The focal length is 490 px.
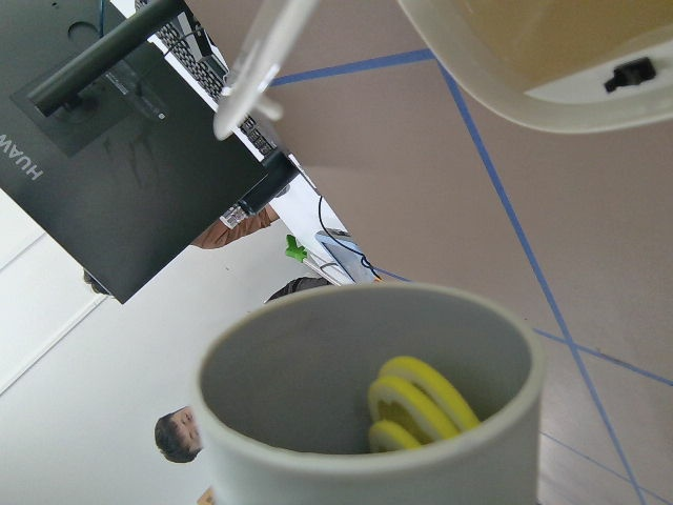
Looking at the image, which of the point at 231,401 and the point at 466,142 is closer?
the point at 231,401

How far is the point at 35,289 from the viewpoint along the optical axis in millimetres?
2381

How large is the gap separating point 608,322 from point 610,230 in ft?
0.479

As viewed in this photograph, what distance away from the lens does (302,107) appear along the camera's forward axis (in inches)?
25.12

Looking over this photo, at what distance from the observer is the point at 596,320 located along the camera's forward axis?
1.704 feet

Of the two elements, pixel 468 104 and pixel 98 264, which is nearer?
pixel 468 104

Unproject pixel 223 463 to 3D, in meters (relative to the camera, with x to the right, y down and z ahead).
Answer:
(-0.022, 0.042, 0.095)

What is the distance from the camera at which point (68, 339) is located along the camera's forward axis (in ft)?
8.242

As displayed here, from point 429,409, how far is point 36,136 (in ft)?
2.560

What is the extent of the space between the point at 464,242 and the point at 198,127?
474 mm

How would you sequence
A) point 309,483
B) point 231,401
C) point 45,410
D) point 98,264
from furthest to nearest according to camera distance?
point 45,410 → point 98,264 → point 231,401 → point 309,483

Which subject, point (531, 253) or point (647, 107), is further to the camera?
point (531, 253)

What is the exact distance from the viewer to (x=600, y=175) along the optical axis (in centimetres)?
37.0

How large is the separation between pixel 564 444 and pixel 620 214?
2.230ft

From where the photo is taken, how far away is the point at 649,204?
0.358 metres

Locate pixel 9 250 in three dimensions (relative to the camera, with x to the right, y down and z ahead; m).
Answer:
(-1.549, 0.000, 2.291)

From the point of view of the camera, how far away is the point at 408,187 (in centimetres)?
59.5

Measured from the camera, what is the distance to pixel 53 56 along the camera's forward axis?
0.735m

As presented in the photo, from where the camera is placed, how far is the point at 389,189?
25.06 inches

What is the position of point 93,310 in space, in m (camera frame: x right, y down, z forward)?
(-1.280, 0.314, 2.541)

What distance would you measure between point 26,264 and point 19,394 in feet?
2.219

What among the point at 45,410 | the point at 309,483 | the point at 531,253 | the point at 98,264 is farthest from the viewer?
the point at 45,410

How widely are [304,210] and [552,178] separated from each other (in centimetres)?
95.8
